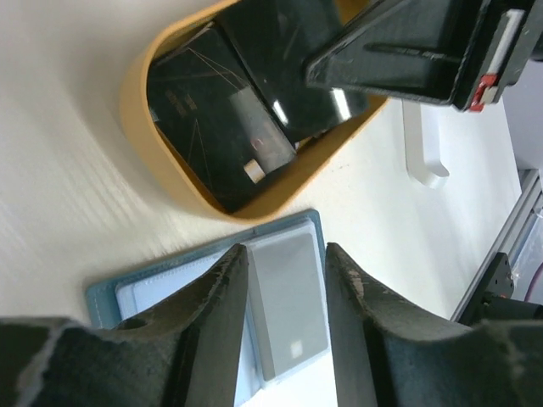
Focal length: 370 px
how far away is the spot at column 308, row 356 from the camera in this shot Answer: About 0.25 m.
What's the z-distance of the spot at column 292, row 49 from the camera? Answer: It's roughly 0.22 m from the lens.
Which is at less depth: the spot at column 538, row 220 or the spot at column 361, row 214? Answer: The spot at column 361, row 214 is closer.
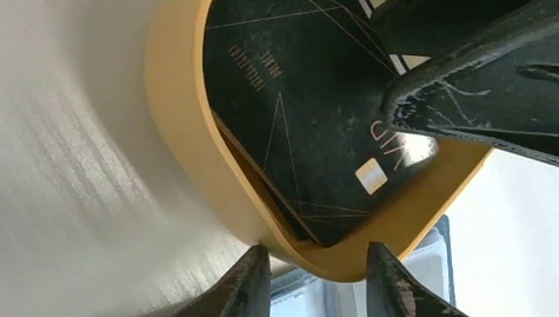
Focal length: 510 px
how far away is the spot at column 301, row 54 from the camera in this shot Answer: About 0.16 m.
What's the z-distance of the spot at column 139, row 217 from the camera? Answer: It's roughly 0.15 m from the lens.
Which is at less depth: the spot at column 419, row 270 or the spot at column 251, row 111? Answer: The spot at column 251, row 111 is closer.
